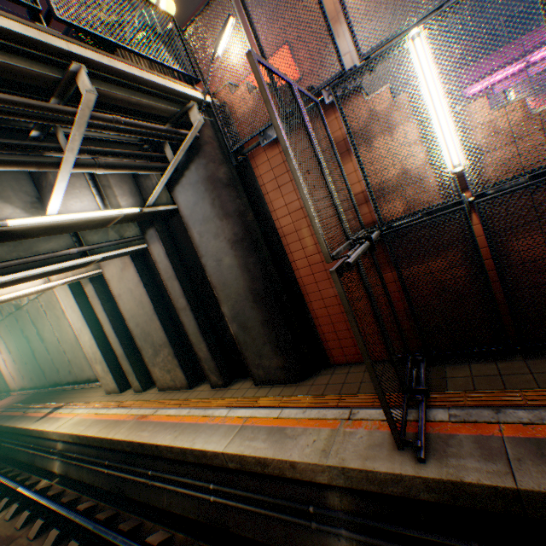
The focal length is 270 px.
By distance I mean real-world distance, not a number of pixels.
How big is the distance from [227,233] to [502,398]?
5.08 metres

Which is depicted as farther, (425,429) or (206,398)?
(206,398)

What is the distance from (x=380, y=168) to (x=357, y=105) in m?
1.02

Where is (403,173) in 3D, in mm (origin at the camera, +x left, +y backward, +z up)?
(-2101, -4379, 1594)

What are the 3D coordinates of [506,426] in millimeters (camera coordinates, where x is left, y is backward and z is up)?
(-2733, -3197, -1793)

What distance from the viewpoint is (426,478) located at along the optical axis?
3.01 metres

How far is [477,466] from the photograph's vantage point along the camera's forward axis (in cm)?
290

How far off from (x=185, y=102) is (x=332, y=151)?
2824mm

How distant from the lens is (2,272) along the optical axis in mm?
4855

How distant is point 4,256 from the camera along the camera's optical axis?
4.94 m

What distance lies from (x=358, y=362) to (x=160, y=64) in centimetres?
650

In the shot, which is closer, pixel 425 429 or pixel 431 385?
pixel 425 429

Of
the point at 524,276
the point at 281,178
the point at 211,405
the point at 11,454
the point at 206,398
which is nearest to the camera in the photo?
the point at 524,276

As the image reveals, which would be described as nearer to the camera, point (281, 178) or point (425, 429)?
point (425, 429)

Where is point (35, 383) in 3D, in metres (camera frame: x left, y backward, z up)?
(14.92, -17.14, -6.94)

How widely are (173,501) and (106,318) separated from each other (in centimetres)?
582

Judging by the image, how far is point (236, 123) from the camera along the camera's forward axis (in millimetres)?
5203

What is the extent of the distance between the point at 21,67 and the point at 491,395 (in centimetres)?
682

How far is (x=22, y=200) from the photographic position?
13.8 feet

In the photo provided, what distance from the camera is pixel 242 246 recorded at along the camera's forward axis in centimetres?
561

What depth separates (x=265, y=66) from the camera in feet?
10.0

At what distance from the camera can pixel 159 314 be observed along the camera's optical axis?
25.1ft

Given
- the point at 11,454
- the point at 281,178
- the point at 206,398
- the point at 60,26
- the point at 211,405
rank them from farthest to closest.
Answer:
the point at 11,454 > the point at 60,26 > the point at 206,398 > the point at 211,405 > the point at 281,178
